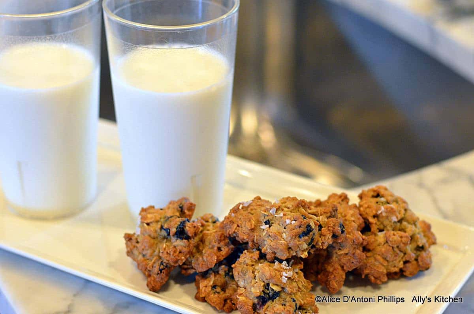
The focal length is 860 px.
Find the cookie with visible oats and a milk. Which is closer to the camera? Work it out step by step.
Cookie with visible oats: at (281, 226), depth ≈ 47.1 cm
Milk: at (173, 125), depth ≈ 52.4 cm
Comparison: 47.1 < 52.4
Answer: cookie with visible oats
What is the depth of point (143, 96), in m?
0.516
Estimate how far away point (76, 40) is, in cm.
54.7
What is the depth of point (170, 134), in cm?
52.8
